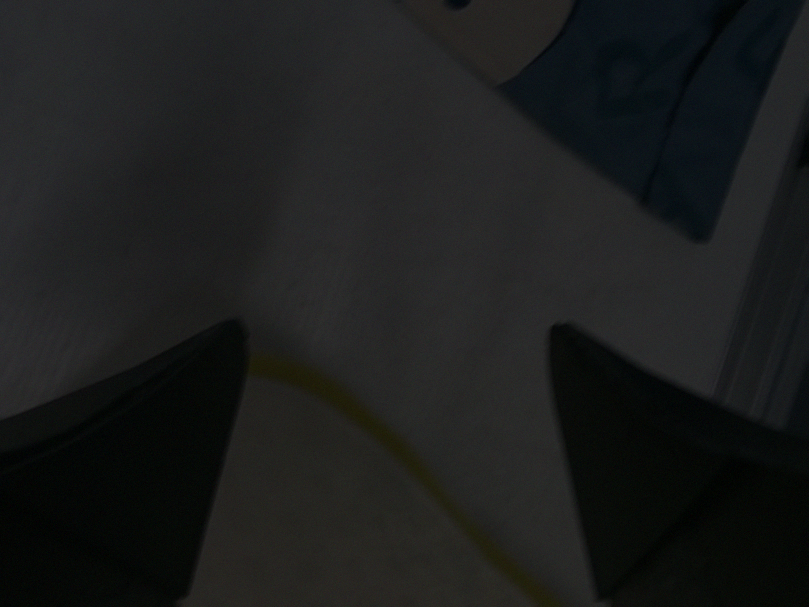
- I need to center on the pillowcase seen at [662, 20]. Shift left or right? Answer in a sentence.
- With respect to the fingers, the pillowcase seen at [662, 20] is located on the right.
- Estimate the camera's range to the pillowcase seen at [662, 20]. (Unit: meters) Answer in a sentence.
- The image puts the pillowcase seen at [662, 20] at a depth of 0.317 metres.
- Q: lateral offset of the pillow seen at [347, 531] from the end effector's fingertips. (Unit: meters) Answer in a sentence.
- Laterally, the pillow seen at [347, 531] lies away from the gripper tips by 0.018 metres left.
